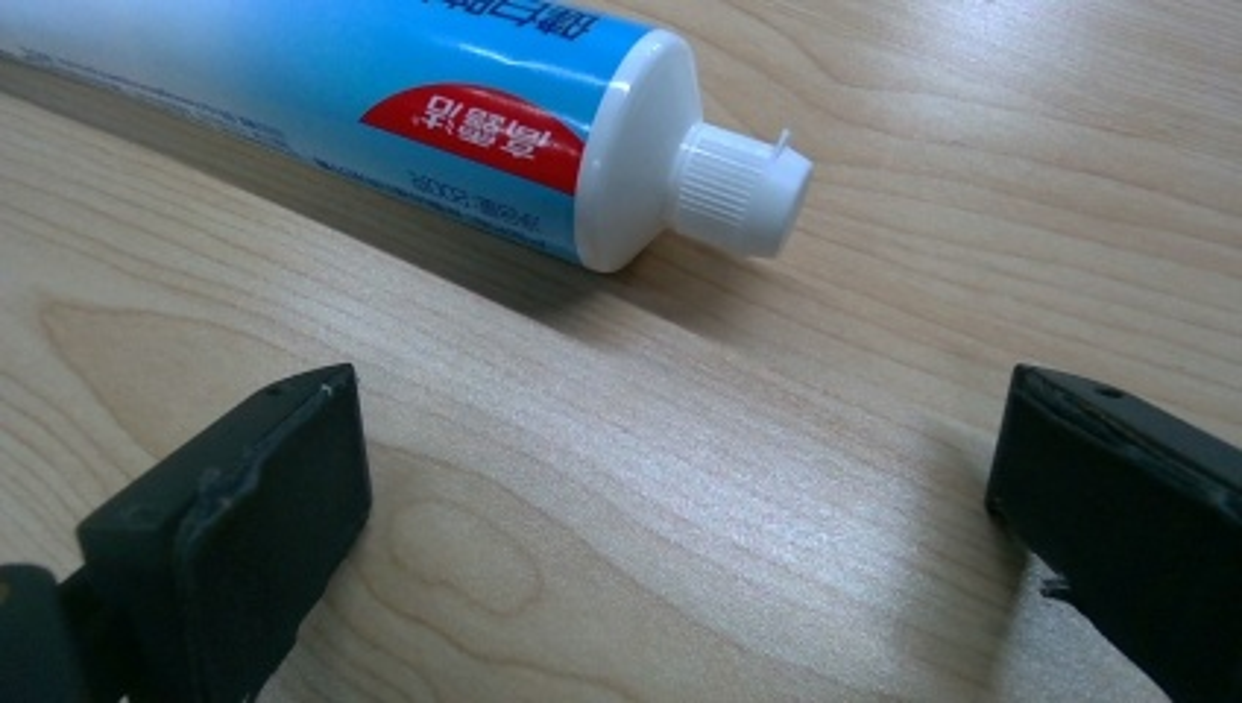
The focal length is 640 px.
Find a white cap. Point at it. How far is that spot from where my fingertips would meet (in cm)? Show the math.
Where the fingertips would meet: pixel (670, 388), depth ≈ 11.2 cm
White cap: pixel (739, 177), depth ≈ 9.1 cm
Forward = object depth − fingertip depth = 9.1 − 11.2 = -2.1 cm
Right of the fingertips ≈ 0.8 cm
Down from the fingertips ≈ -3.1 cm
Distance = √(forward² + right² + down²) = √((-2.1)² + 0.8² + (-3.1)²) = 3.8 cm
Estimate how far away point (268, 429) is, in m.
0.064
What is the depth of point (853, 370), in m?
0.107
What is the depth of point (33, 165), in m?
0.128
